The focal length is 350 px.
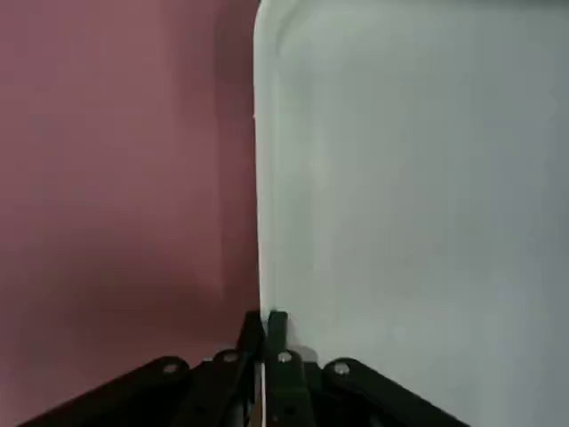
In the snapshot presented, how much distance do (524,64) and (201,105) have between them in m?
0.152

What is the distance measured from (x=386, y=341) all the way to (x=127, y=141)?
0.151m

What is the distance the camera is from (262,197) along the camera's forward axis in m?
0.154

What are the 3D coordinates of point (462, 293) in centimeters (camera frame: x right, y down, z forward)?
(9.1, 3.8, 17.6)

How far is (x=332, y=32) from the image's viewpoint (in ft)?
0.486

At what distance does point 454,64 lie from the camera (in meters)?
0.158

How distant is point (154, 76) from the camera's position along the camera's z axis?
0.452ft

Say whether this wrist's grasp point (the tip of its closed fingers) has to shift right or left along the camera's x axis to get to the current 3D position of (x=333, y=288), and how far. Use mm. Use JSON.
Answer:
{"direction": "right", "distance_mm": 31}

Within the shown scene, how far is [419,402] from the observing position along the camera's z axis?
0.088m

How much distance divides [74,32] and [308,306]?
0.492 ft

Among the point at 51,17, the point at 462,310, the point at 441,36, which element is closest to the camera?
the point at 51,17

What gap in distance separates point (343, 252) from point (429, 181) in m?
0.054

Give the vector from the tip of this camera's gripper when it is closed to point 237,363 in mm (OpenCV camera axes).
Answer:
(-7, -6, -49)

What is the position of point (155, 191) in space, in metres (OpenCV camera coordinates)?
(-0.056, -0.011, 0.146)

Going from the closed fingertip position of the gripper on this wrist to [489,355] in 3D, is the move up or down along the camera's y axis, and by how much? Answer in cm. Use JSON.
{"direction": "down", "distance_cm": 2.1}

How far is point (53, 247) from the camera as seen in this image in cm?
14.5

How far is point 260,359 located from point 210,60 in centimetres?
12.0

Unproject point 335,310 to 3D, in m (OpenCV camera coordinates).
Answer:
(0.024, 0.045, 0.167)

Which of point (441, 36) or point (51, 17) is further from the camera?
point (441, 36)

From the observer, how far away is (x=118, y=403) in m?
0.087

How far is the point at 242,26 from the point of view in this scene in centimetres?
13.8

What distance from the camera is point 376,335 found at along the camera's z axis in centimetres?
17.1

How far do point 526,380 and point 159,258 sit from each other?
200mm

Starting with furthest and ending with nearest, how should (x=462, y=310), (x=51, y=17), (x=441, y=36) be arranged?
(x=462, y=310) > (x=441, y=36) > (x=51, y=17)

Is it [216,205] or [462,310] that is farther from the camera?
[462,310]

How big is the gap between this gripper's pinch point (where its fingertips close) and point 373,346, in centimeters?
5.5

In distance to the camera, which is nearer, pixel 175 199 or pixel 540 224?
pixel 175 199
